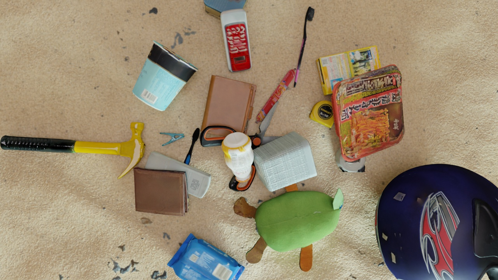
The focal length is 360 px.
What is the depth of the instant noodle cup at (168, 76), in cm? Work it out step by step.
Edges: (176, 54), (144, 103)
Real size ≈ 12.6 cm
Apparent size = √((176 − 144)² + (103 − 54)²) = 59 px
Depth = focal length × real size ÷ apparent size = 360 × 12.6 ÷ 59 = 76.9 cm
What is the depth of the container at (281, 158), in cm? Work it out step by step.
Edges: (256, 170), (311, 150)
Real size ≈ 12.8 cm
Apparent size = √((311 − 256)² + (170 − 150)²) = 59 px
Depth = focal length × real size ÷ apparent size = 360 × 12.8 ÷ 59 = 78.1 cm
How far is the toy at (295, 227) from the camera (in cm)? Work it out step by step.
Edges: (233, 206), (342, 206)
Real size ≈ 24.4 cm
Apparent size = 342 − 233 = 109 px
Depth = focal length × real size ÷ apparent size = 360 × 24.4 ÷ 109 = 80.6 cm
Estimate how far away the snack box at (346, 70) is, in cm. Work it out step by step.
Edges: (319, 77), (380, 64)
Real size ≈ 14.5 cm
Apparent size = √((380 − 319)² + (77 − 64)²) = 62 px
Depth = focal length × real size ÷ apparent size = 360 × 14.5 ÷ 62 = 84.2 cm
